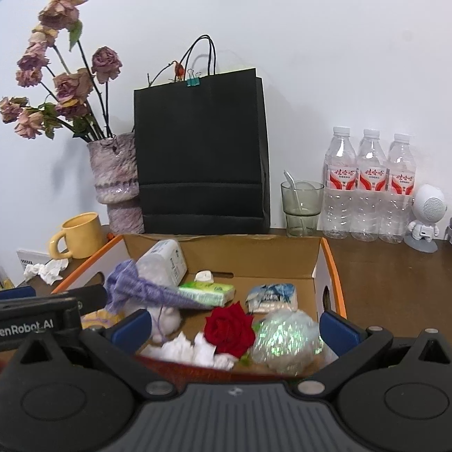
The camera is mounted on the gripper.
**How much jaw opening does the red rose near 230,328 require?
[a] 2.8 centimetres
[b] 10.8 centimetres
[c] 5.5 centimetres**
c

**Of the desk near 409,278 and the black paper bag near 201,156, which one is farther from the camera?
[a] the desk
[b] the black paper bag**
b

**Between the cardboard box near 253,255 and the red rose near 230,328, which is further from where the shot was taken?
[a] the cardboard box
[b] the red rose**
a

